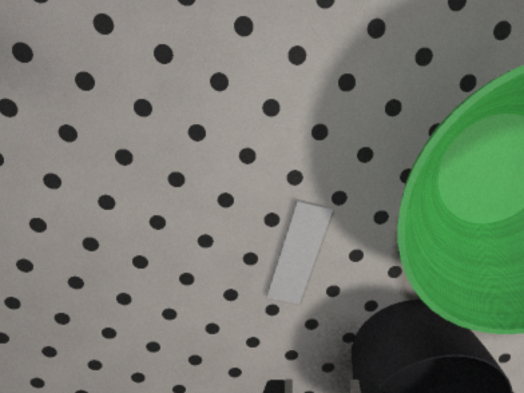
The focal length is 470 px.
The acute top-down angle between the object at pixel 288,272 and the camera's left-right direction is 75 deg.
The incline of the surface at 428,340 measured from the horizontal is 87 deg.
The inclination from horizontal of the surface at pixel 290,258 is 0 deg.
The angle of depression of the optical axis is 66 deg.
